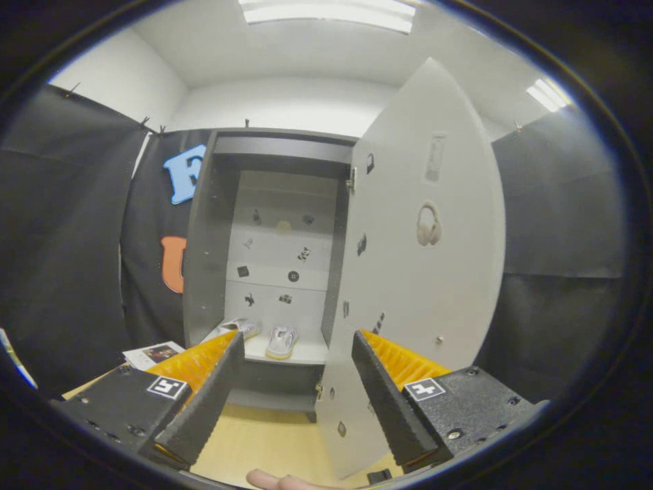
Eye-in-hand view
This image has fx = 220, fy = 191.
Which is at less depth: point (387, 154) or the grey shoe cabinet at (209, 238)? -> Point (387, 154)
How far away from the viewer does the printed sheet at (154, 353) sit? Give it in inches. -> 21.8 in
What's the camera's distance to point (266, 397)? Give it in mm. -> 486 mm
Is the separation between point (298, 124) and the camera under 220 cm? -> Yes
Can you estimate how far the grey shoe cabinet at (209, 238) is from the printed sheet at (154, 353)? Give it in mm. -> 630 mm
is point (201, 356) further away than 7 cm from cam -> Yes
